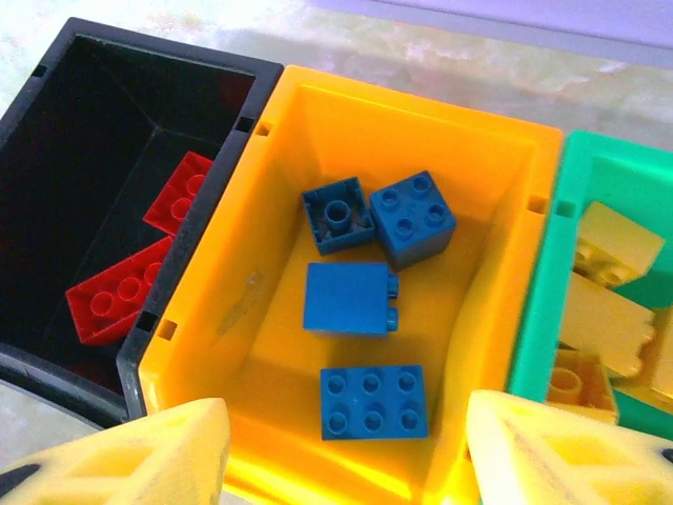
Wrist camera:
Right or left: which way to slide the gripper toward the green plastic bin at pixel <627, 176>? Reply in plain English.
Right, I think.
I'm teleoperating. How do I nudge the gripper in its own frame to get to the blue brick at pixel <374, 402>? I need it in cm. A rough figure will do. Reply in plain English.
The fingertips will meet the blue brick at pixel <374, 402> after a gripper-frame move of 1 cm right, 7 cm down and 7 cm forward.
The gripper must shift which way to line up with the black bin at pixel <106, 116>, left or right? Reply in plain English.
Left!
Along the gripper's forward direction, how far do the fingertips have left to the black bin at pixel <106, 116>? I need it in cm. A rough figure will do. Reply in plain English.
Around 17 cm forward.
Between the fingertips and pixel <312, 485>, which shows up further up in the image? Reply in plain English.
In the image, the fingertips appear further up.
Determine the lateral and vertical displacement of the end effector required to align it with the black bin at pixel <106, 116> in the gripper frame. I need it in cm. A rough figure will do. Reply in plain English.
In gripper coordinates, pointing the fingers straight at the black bin at pixel <106, 116> calls for a shift of 13 cm left and 5 cm up.
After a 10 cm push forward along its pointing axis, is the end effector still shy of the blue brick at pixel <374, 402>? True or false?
false
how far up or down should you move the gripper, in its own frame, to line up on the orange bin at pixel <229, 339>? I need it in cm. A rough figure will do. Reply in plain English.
The up/down offset of the orange bin at pixel <229, 339> from the tool axis, in the gripper's own frame, is 4 cm down.
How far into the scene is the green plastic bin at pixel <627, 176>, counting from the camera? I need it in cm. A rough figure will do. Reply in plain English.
The camera is 15 cm from the green plastic bin at pixel <627, 176>.
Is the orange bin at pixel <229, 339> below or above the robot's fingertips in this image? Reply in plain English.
In the image, the orange bin at pixel <229, 339> is above the robot's fingertips.
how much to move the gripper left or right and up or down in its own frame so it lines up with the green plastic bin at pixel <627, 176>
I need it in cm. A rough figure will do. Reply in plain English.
The sideways and vertical offset from the gripper's axis to the green plastic bin at pixel <627, 176> is 11 cm right and 3 cm up.
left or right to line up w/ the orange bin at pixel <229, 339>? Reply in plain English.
Left, that's it.
